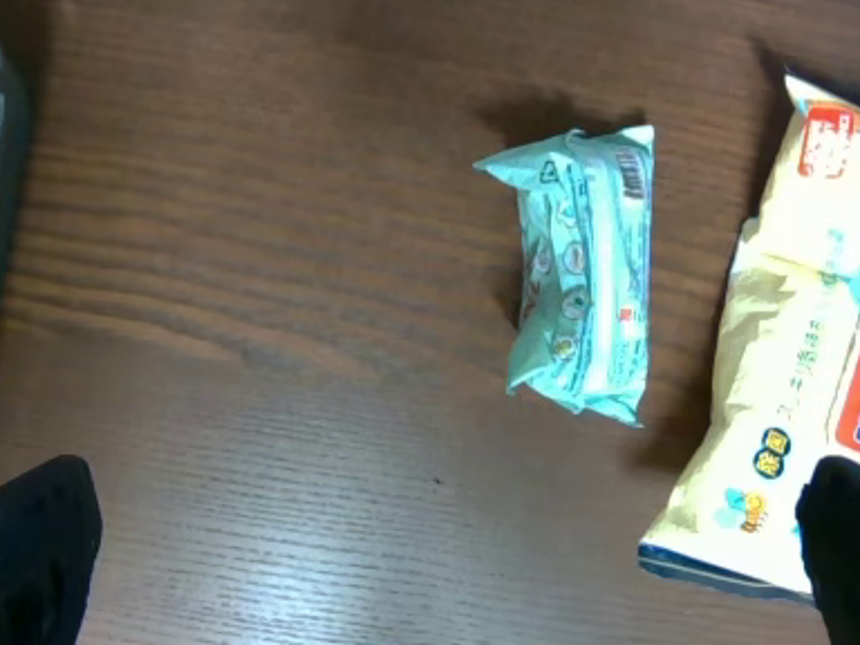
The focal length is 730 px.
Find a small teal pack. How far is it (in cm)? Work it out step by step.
Pixel: (578, 175)
Edge pixels: (564, 135), (564, 406)
Span in the image = 406 - 135 = 271 px
Real span ≈ 10.7 cm
Depth = focal length * real span / span in the image = 730 * 10.7 / 271 = 28.8 cm
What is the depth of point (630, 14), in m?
0.330
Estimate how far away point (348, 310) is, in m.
0.315
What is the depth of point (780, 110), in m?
0.332
